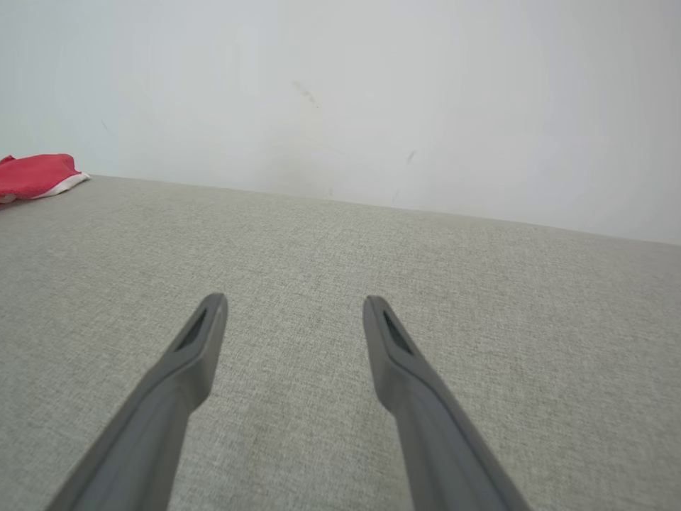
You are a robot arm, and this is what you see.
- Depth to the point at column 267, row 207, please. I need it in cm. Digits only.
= 33
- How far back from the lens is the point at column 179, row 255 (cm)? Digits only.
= 24
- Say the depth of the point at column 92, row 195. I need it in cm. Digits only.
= 35
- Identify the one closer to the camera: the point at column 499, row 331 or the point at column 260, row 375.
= point at column 260, row 375
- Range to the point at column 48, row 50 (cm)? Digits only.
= 55
